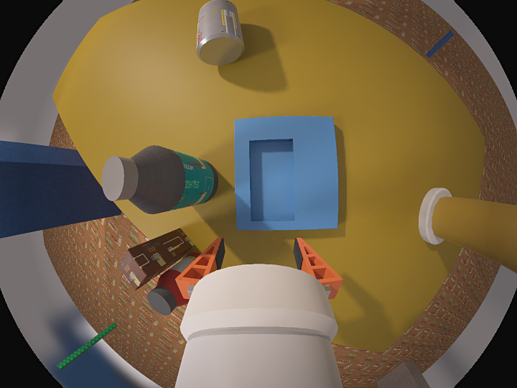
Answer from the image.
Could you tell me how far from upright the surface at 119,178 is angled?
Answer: 90 degrees
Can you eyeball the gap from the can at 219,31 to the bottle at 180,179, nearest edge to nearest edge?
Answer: 14.3 cm
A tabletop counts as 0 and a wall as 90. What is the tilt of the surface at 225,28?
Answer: 28 degrees
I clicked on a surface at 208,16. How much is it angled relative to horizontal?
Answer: 10 degrees
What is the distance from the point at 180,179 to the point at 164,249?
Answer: 9.5 cm
